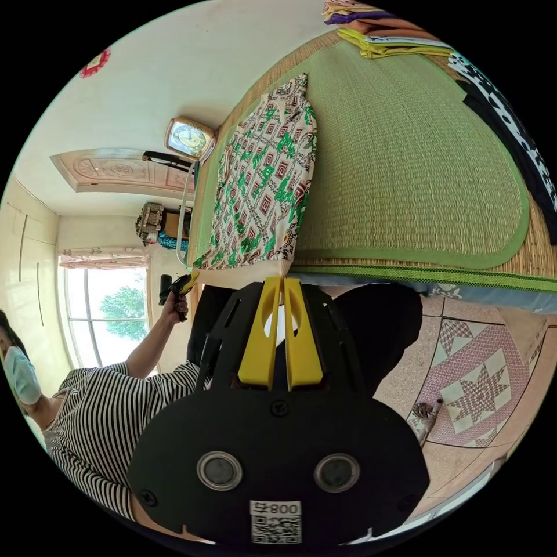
Input: Looking at this photo, would you say the surface at (136,296) is nearer to the camera than the surface at (320,156)? True or false?
Output: false
Input: Need the closer of the surface at (409,362) and the surface at (174,156) to the camera.
Output: the surface at (409,362)
Input: Depth estimate for the surface at (320,189), please. (in millimetres)
Output: 247mm
